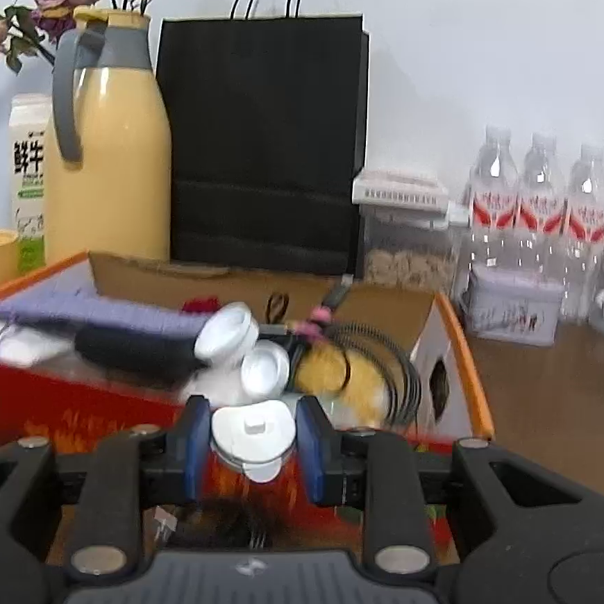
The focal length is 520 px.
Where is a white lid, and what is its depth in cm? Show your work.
Location: (253, 439)
Endpoints: (249, 405), (262, 482)
Span in the image = sqrt((262 - 249)^2 + (482 - 405)^2) = 78 px
Physical span: about 1.9 cm
Depth = focal length * physical span / span in the image = 520 * 1.9 / 78 = 12.7 cm
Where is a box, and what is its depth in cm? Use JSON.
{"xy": [516, 307], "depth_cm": 49.9}
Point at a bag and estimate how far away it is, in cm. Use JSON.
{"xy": [265, 103], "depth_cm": 55.6}
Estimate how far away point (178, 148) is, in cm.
60.5
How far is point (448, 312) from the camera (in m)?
0.362
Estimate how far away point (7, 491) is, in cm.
6.9
